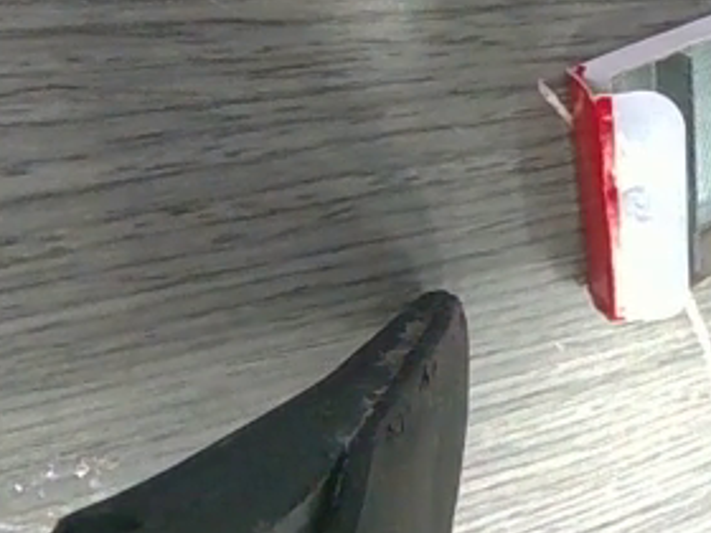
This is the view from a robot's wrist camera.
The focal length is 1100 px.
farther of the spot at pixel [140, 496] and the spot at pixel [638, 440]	The spot at pixel [638, 440]
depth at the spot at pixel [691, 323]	180 mm
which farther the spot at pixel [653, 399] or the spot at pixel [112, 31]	The spot at pixel [653, 399]
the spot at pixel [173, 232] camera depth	132 mm
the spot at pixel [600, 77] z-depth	142 mm
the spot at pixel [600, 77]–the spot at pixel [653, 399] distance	68 mm
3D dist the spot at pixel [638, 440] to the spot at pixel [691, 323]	24 mm
